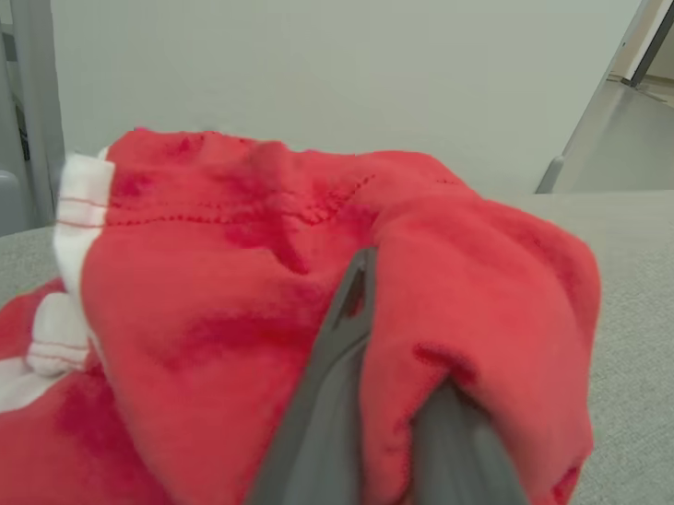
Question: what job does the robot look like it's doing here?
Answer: gripping or handling a garment

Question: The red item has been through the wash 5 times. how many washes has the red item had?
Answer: 5 washes

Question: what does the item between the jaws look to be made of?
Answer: It looks like soft fabric.

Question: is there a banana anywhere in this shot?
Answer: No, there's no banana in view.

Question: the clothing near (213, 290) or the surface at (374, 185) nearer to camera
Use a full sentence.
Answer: Depth-wise, of the clothing near (213, 290) and the surface at (374, 185), the nearer is the clothing near (213, 290).

